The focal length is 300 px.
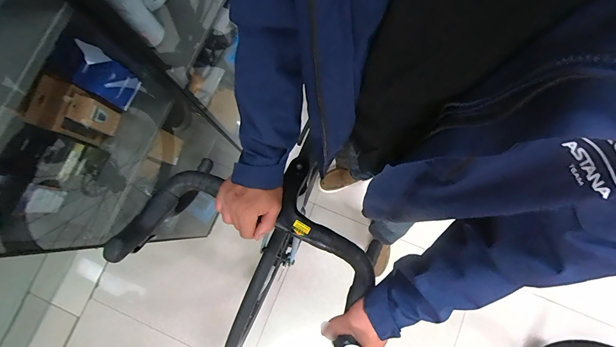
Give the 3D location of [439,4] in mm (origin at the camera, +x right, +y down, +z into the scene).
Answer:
(93, -120, 215)

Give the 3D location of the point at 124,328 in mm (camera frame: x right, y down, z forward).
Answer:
(-762, 644, 1259)

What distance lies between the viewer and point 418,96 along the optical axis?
28.5 cm

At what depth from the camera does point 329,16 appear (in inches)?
10.64

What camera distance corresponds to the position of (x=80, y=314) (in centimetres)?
130.0

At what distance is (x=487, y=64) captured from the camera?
0.732 ft

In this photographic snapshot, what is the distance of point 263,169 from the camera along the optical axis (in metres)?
0.494

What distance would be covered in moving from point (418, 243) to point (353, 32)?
1.537m

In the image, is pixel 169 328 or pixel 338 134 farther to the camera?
pixel 169 328

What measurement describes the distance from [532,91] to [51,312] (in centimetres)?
175.2

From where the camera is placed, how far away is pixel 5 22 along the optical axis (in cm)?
42.1

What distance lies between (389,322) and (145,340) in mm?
1213

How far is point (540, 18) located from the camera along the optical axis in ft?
0.605

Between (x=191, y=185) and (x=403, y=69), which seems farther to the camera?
(x=191, y=185)

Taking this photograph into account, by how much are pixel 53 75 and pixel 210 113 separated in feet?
2.093

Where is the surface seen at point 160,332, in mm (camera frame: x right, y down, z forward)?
(-611, 659, 1257)

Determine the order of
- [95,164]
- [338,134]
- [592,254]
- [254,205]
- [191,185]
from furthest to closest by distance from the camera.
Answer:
[95,164] > [191,185] > [254,205] > [338,134] > [592,254]

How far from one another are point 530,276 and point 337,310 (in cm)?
107.7

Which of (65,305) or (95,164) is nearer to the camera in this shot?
(95,164)

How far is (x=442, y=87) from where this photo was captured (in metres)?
0.262

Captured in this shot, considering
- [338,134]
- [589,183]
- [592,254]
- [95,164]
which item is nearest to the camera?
[589,183]

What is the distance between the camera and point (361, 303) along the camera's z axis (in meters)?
0.473

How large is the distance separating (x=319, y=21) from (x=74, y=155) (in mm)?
593
